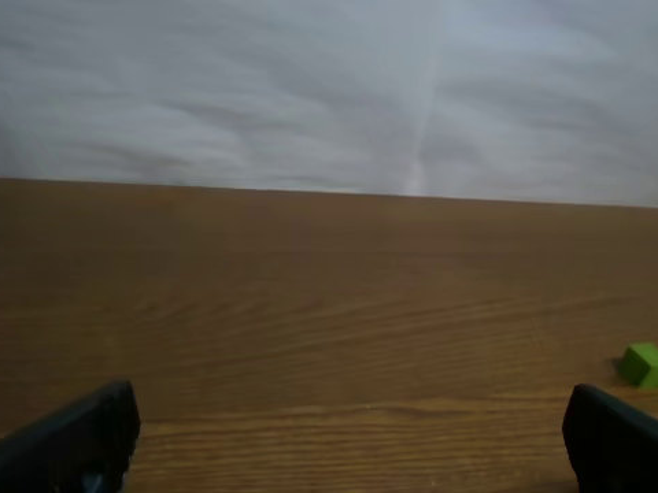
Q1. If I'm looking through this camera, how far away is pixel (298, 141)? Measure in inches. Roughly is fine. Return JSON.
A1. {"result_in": 25}

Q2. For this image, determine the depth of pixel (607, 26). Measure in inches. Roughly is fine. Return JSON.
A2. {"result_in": 24}

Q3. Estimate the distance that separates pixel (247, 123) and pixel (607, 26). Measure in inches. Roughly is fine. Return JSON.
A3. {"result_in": 20}

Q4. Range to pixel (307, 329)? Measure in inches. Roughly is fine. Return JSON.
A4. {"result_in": 15}

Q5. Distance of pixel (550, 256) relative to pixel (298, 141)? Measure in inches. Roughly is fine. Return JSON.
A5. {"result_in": 15}

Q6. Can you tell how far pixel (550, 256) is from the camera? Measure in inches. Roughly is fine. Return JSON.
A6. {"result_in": 22}

